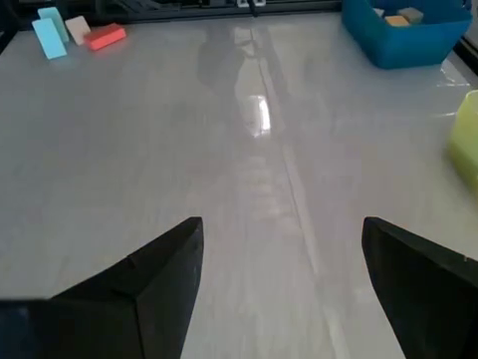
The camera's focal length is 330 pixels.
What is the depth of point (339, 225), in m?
0.31
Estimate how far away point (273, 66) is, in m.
0.49
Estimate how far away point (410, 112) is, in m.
0.41
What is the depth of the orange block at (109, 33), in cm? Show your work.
Physical size ~ 6.5 cm
Edges: (86, 44), (123, 27)
Size in pixels = sqrt((123 - 86)**2 + (44 - 27)**2) = 41 px
Depth = focal length * physical size / size in pixels = 330 * 6.5 / 41 = 52.3 cm
